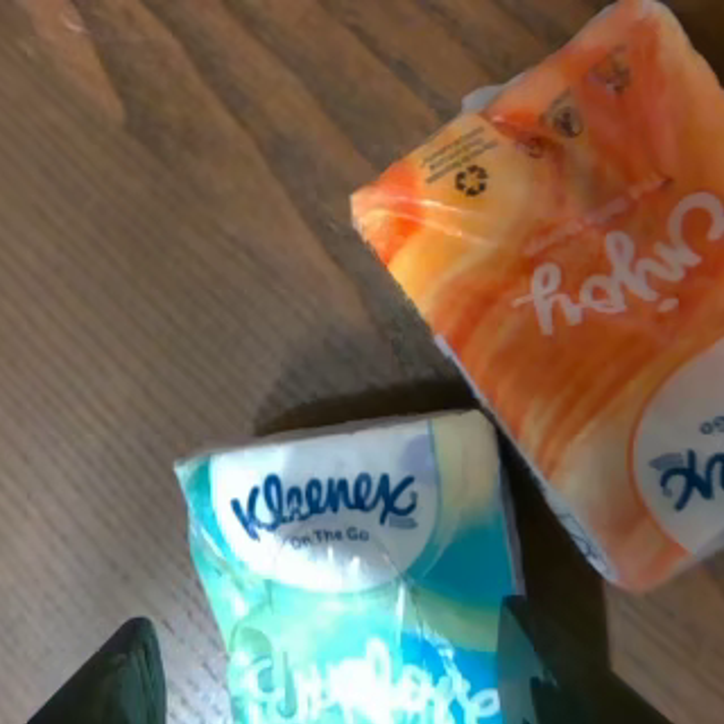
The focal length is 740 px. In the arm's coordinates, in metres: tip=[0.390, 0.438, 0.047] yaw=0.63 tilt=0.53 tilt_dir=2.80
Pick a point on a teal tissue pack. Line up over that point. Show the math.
Teal tissue pack: pixel (372, 623)
Spot straight below the gripper: (350, 629)
Offset right in the image ≈ 0.003 m
Offset up in the image ≈ 0.001 m
Image right, in the arm's axes = (cos(yaw), sin(yaw)) = (cos(0.63), sin(0.63)) = (0.808, 0.589)
Image up, in the arm's axes = (-sin(yaw), cos(yaw)) = (-0.589, 0.808)
Move = offset right × image right + offset up × image up = 0.003 × (0.808, 0.589) + 0.001 × (-0.589, 0.808) = (0.002, 0.003) m
New position = tip + move = (0.390, 0.438) + (0.002, 0.003) = (0.392, 0.441) m
Length of the move = √(0.002² + 0.003²) = 0.004 m
Lined up before the move (within 0.02 m)? 0.004 < 0.02, so yes
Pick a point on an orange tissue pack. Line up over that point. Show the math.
Orange tissue pack: pixel (668, 295)
Spot straight below the gripper: (350, 629)
Offset right in the image ≈ 0.045 m
Offset up in the image ≈ 0.050 m
Image right, in the arm's axes = (cos(yaw), sin(yaw)) = (cos(0.63), sin(0.63)) = (0.808, 0.589)
Image up, in the arm's axes = (-sin(yaw), cos(yaw)) = (-0.589, 0.808)
Move = offset right × image right + offset up × image up = 0.045 × (0.808, 0.589) + 0.050 × (-0.589, 0.808) = (0.007, 0.067) m
New position = tip + move = (0.390, 0.438) + (0.007, 0.067) = (0.397, 0.505) m
Length of the move = √(0.007² + 0.067²) = 0.067 m
Lined up before the move (within 0.02 m)? 0.067 ≥ 0.02, so no
